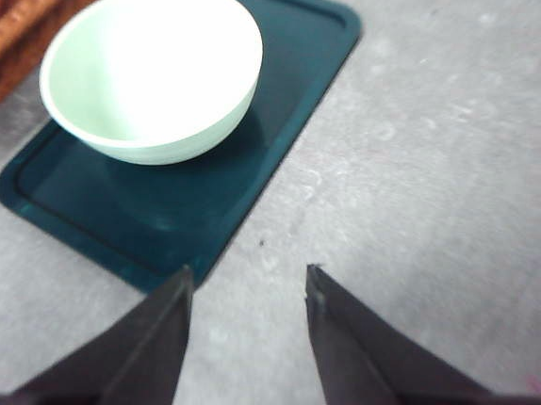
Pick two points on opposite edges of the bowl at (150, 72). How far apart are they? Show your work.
Physical span ≈ 13.3 cm
Opposite edges: (48, 48), (254, 92)
Span in the image = sqrt((254 - 48)^2 + (92 - 48)^2) = 211 px
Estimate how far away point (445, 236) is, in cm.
25.5
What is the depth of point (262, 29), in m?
0.35
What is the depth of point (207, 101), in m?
0.30
